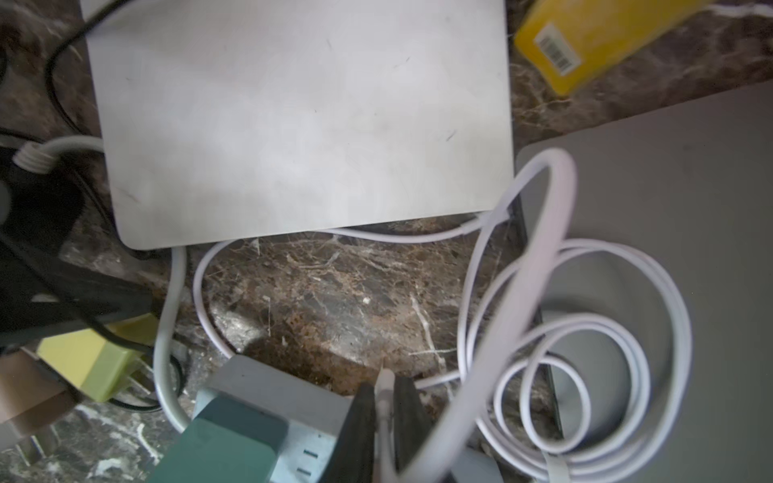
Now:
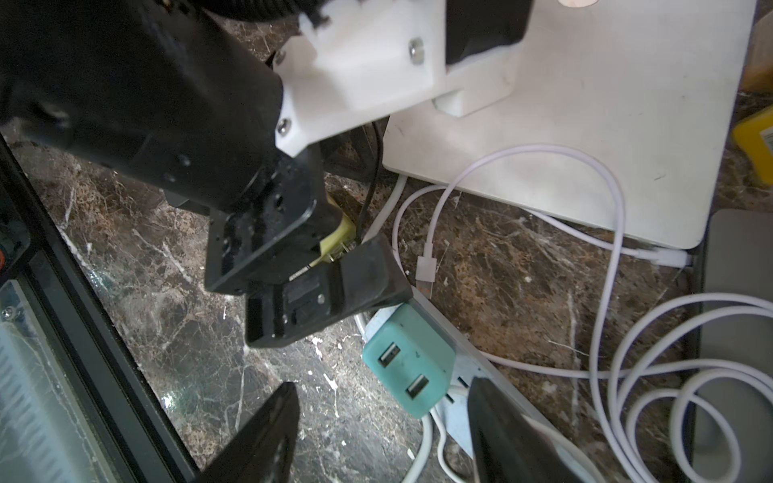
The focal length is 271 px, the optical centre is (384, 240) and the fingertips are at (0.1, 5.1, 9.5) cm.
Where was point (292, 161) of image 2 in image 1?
out of view
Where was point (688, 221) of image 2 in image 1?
[495, 171]
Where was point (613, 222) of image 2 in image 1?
[421, 210]
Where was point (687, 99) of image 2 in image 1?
[453, 20]
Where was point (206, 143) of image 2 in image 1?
out of view
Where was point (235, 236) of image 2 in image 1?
out of view
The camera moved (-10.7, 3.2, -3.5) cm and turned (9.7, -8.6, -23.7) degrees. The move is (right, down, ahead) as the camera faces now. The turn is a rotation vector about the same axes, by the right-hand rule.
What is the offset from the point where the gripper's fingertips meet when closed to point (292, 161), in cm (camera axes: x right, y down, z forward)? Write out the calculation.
Same point in image 1: out of view, so can't triangulate
Depth ≈ 9.4 cm
Right of the camera = (x - centre x) · depth / focal length = (292 - 384) · 9.4 / 271 = -3.2 cm
Down from the camera = (y - centre y) · depth / focal length = (161 - 240) · 9.4 / 271 = -2.7 cm
From the fingertips = (right, down, depth) - fingertips = (-3.2, -2.7, 9.4) - (0.1, 5.1, 9.5) = (-3.3, -7.8, -0.1) cm
Between the fingers? no
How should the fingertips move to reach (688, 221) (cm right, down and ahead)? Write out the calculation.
Same point in image 1: (495, 171)
Lens distortion: small
With the camera's turn undone = (495, 171) rotated by (-9.7, 8.6, 23.7) degrees = (554, 275)
Disparity in x = 554 - 688 = -134 px
Pixels from centre = 554 - 384 = 170 px
Depth = (focal length · move right - pixels from centre · move ahead) / disparity = (271 · (-10.7) - 170 · (-3.5)) / (-134) = (-2899.7 - (-595)) / (-134) = -2304.7 / (-134) = 17.2 cm
Right of the camera = (x - centre x) · depth / focal length = (688 - 384) · 17.2 / 271 = 19.3 cm
Down from the camera = (y - centre y) · depth / focal length = (221 - 240) · 17.2 / 271 = -1.2 cm
From the fingertips = (right, down, depth) - fingertips = (19.3, -1.2, 17.2) - (0.1, 5.1, 9.5) = (19.2, -6.3, 7.7) cm
Between the fingers? no
